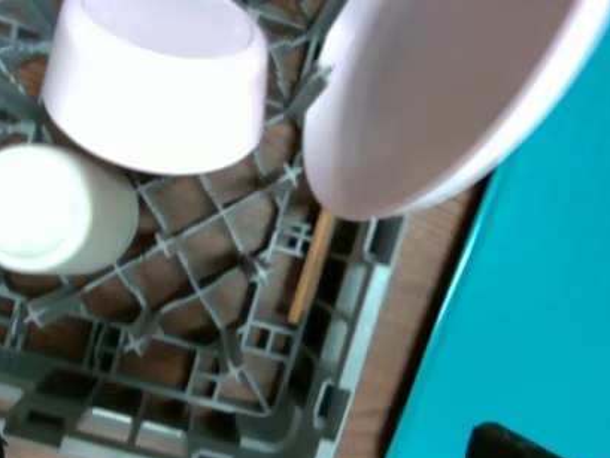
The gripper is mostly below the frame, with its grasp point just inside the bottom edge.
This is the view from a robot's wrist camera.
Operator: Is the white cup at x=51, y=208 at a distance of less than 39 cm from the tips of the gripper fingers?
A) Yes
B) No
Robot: A)
